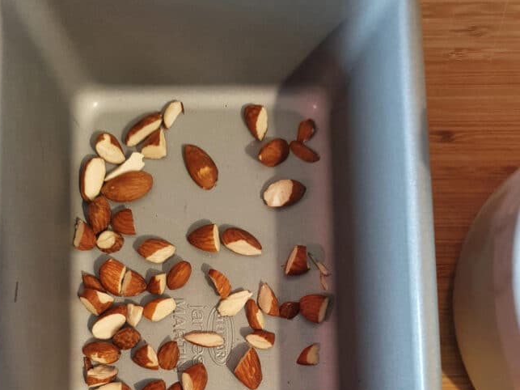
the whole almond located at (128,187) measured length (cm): 1.9
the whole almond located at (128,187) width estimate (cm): 1.1
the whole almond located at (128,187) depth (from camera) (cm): 40.4
